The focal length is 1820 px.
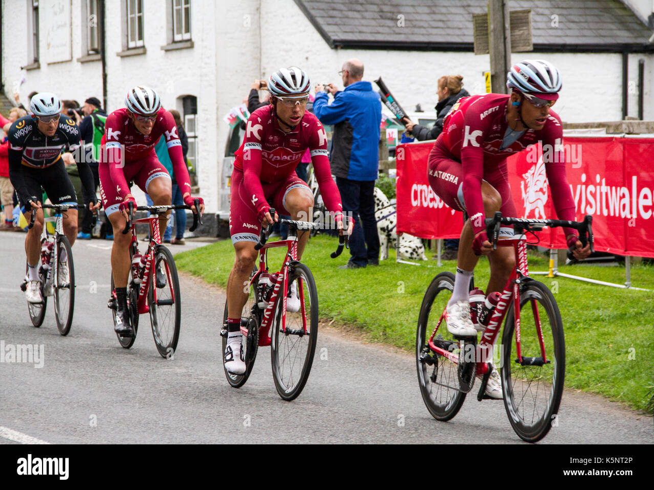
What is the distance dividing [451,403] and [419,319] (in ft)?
2.92

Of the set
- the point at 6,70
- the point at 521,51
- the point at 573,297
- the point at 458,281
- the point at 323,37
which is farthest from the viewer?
the point at 6,70

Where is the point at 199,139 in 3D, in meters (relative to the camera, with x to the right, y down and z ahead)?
(-3.04, -2.52, 43.50)

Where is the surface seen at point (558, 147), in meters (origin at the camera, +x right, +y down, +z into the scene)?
(1.34, -0.56, 10.50)

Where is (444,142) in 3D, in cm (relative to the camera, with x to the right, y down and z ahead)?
(76, -66, 1175)

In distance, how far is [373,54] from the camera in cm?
3969

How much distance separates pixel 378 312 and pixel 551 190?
7484 mm

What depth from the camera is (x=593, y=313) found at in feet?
51.8

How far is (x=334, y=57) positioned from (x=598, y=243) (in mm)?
20749

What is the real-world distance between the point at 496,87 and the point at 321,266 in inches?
129

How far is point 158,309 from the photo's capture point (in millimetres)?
15881

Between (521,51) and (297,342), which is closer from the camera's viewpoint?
(297,342)

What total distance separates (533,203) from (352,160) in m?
2.72

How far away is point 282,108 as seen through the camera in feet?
40.4

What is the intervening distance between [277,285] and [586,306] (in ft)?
15.1

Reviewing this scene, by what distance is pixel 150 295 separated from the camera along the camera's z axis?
52.4 feet

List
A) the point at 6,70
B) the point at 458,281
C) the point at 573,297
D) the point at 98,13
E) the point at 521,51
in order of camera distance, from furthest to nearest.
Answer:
the point at 6,70, the point at 98,13, the point at 521,51, the point at 573,297, the point at 458,281

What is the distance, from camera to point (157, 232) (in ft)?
51.3

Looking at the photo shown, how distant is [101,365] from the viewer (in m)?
14.9

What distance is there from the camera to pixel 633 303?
16.0m

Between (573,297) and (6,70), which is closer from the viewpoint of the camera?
(573,297)

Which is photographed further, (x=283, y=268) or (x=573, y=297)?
(x=573, y=297)

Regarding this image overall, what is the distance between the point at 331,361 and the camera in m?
15.3
